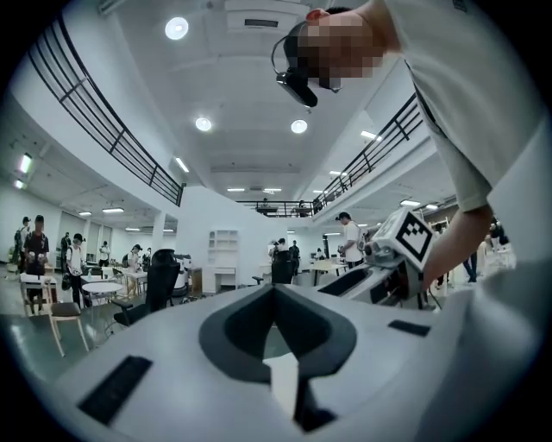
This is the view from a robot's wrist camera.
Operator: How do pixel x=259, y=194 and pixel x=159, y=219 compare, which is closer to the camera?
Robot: pixel x=159, y=219
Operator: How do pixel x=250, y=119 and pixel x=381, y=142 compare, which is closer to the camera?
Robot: pixel x=381, y=142
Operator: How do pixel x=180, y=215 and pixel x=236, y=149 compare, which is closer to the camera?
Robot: pixel x=180, y=215
